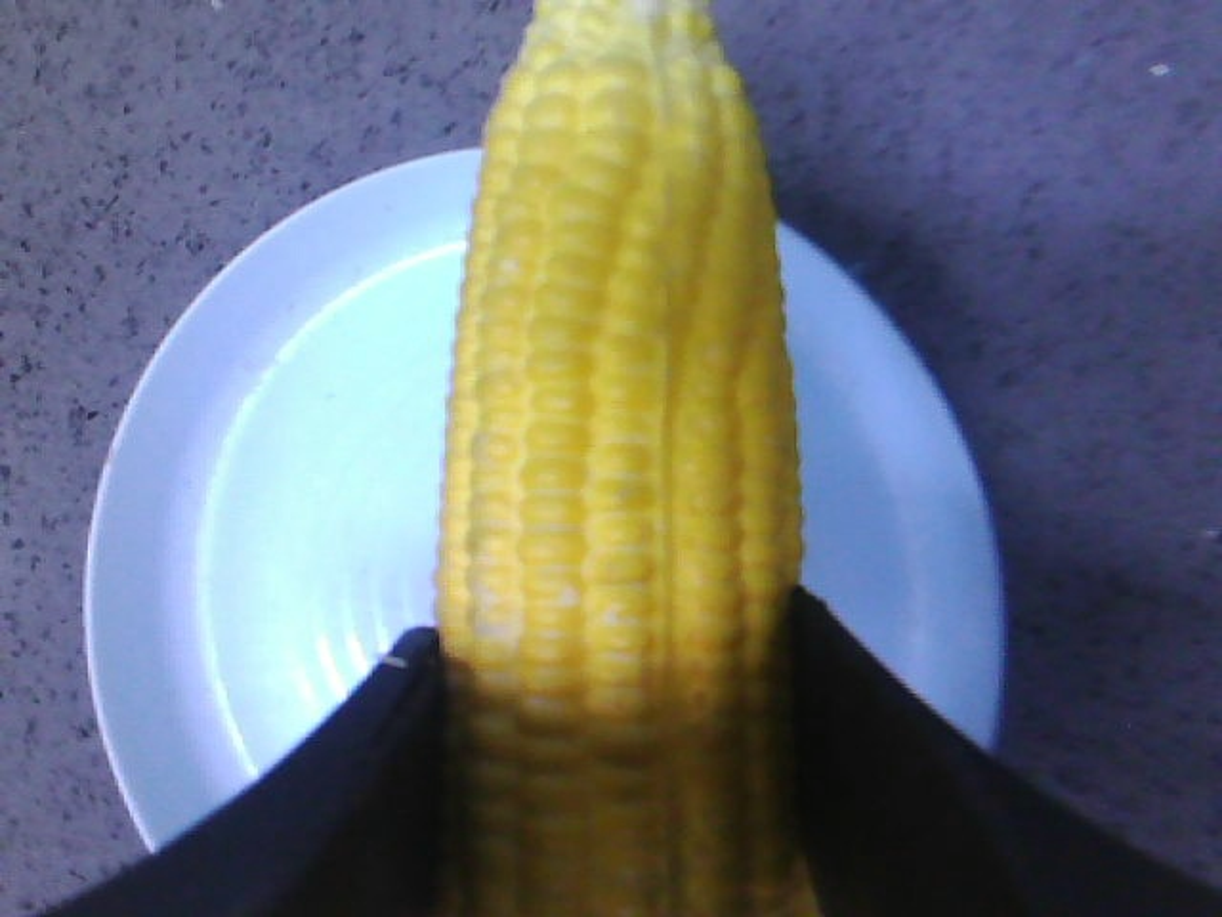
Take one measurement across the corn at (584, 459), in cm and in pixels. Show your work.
True size ≈ 4.2 cm
Edge pixels: (447, 463), (794, 454)
Size in pixels = √((794 - 447)² + (463 - 454)²) = 347 px
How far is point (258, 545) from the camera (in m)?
0.216
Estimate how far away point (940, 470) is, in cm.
18.2
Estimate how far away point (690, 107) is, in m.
0.110
